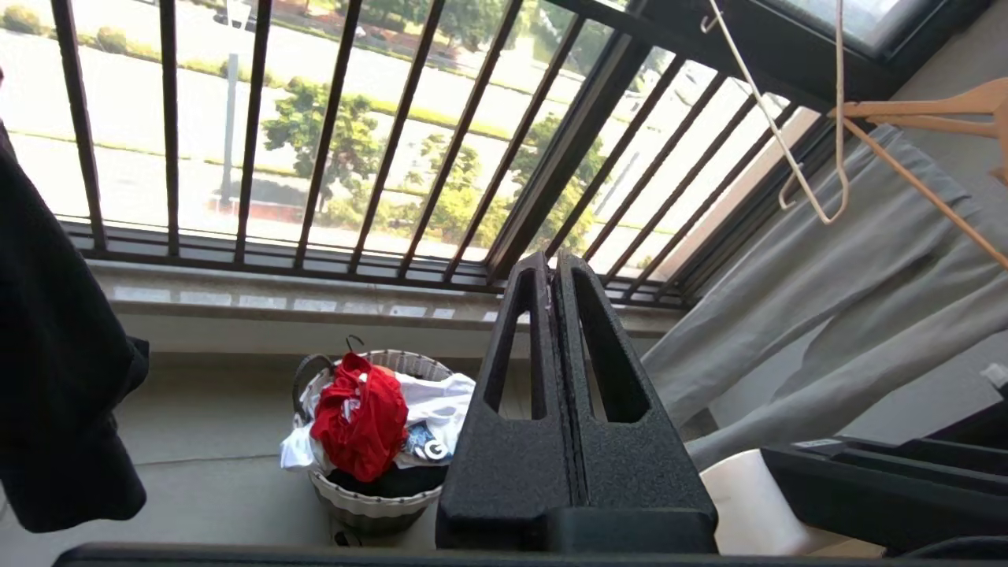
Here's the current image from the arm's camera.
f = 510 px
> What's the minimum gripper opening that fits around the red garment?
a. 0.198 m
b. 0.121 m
a.
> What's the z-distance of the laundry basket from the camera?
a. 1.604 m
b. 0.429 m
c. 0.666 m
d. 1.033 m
d.
